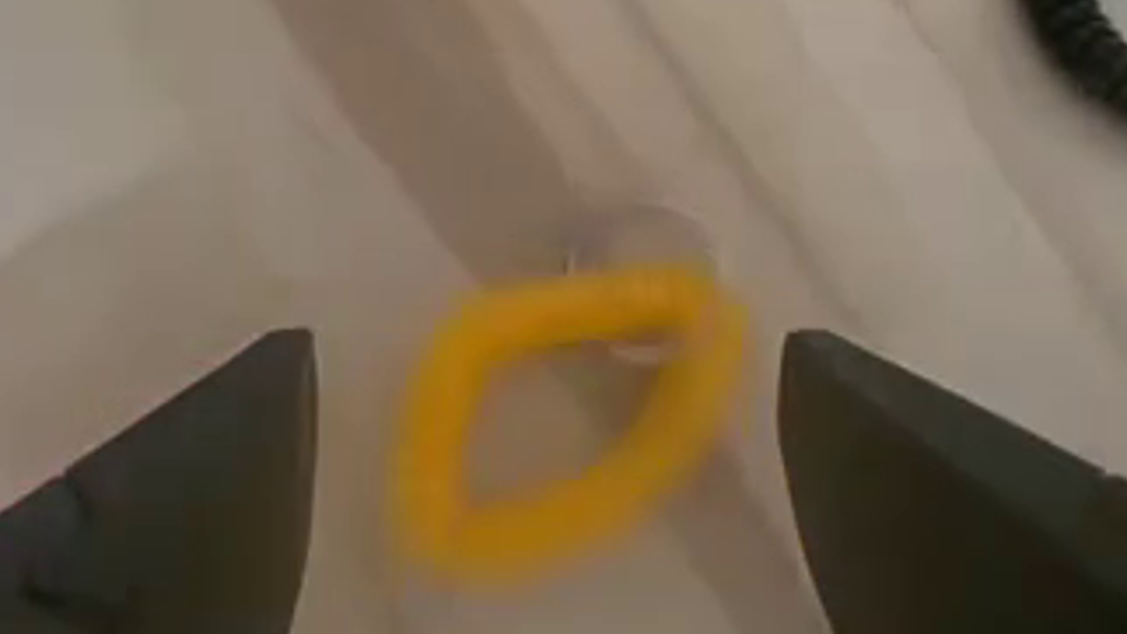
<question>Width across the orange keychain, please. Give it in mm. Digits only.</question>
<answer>47</answer>
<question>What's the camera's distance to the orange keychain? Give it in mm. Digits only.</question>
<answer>157</answer>
